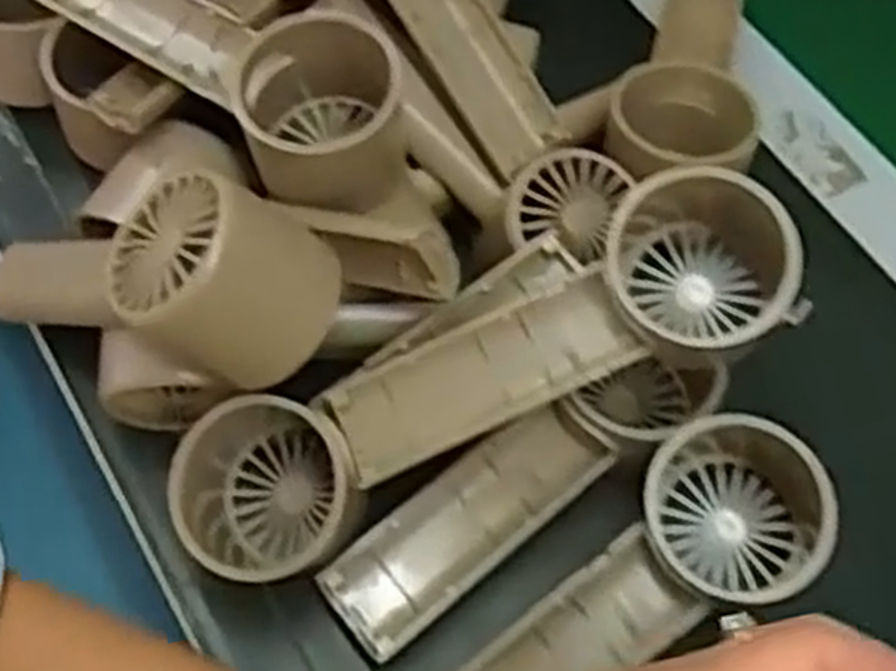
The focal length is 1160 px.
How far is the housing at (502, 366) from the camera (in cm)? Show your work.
Opposite edges: (328, 400), (798, 228)
Physical size ≈ 16.8 cm
Apparent size = √((798 - 328)² + (400 - 228)²) = 500 px
Distance from the camera = focal length × physical size / apparent size = 1160 × 16.8 / 500 = 39.0 cm
